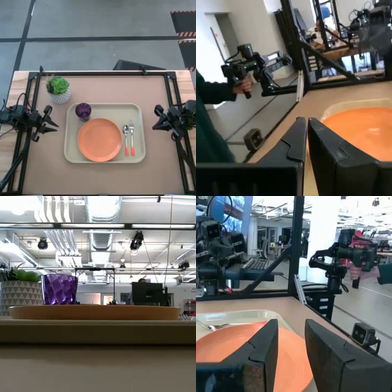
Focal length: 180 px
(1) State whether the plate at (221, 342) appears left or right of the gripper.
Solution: Looks like left.
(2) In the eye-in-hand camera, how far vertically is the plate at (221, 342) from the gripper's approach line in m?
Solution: I'd say 0.182 m down.
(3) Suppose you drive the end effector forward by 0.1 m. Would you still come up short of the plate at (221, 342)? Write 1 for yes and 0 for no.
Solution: 1
